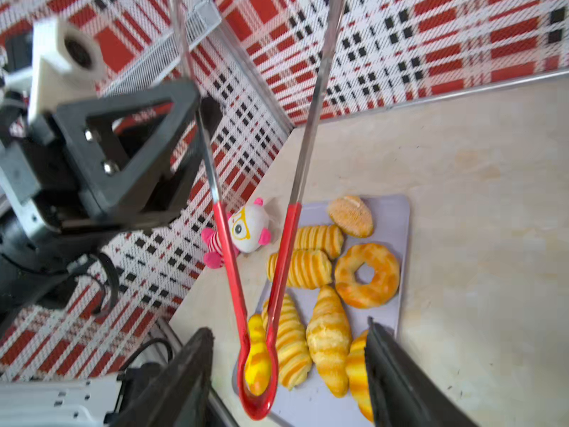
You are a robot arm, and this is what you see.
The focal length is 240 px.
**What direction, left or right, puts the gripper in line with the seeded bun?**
right

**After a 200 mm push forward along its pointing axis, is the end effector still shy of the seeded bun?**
yes

